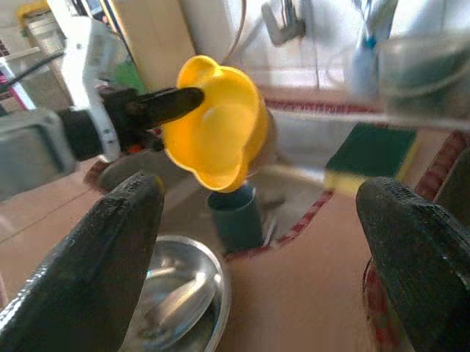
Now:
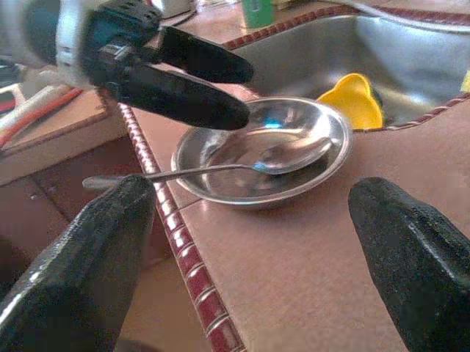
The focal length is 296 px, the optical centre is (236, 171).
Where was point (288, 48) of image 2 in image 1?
hidden
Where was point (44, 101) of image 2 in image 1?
out of view
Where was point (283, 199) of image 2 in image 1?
out of view
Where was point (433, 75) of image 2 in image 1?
[308, 151]
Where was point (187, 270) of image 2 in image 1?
out of view
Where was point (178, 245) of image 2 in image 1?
out of view
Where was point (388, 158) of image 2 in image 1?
[275, 288]
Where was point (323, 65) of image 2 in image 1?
hidden
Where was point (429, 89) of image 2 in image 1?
[309, 162]
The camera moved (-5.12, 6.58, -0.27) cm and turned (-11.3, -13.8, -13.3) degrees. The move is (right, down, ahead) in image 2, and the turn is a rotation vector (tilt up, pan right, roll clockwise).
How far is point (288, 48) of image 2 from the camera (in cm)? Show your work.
In image 1: hidden, so can't triangulate
Estimated depth ≈ 61.0 cm
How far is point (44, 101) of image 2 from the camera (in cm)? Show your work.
In image 1: out of view, so can't triangulate
Estimated depth ≈ 78.4 cm
